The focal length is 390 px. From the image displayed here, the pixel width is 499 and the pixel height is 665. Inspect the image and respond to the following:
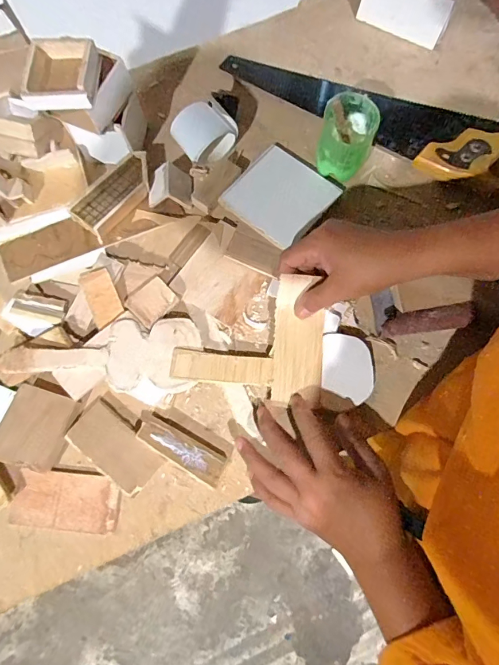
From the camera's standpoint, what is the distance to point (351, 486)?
331mm

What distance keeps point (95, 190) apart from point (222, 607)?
3.744ft

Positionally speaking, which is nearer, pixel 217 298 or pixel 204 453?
pixel 204 453

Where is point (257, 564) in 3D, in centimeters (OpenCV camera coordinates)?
(2.4, 66.0, 111.1)

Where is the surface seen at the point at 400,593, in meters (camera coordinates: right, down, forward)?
(0.121, 0.210, 0.315)

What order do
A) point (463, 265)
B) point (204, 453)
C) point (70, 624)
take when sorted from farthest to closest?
point (70, 624) > point (204, 453) > point (463, 265)

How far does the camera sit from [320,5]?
1.794 ft

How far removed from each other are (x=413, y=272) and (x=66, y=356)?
33.5 centimetres

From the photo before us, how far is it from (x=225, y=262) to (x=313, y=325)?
117 millimetres

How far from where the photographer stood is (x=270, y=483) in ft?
1.147

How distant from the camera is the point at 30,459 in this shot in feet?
1.227

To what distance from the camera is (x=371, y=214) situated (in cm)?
44.9

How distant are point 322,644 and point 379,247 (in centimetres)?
118.4

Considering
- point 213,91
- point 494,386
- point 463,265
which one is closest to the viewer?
point 494,386

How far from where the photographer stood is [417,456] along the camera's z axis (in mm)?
350

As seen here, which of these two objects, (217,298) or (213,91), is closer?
(217,298)

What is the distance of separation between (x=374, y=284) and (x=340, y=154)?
15.8cm

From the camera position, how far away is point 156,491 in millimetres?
380

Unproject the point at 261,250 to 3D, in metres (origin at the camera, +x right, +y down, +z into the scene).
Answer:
(0.014, -0.090, 0.431)

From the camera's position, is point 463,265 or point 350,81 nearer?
point 463,265

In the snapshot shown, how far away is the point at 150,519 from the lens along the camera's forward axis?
0.375 meters

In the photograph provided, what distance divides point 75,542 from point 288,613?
967 millimetres

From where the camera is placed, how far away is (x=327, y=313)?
410mm
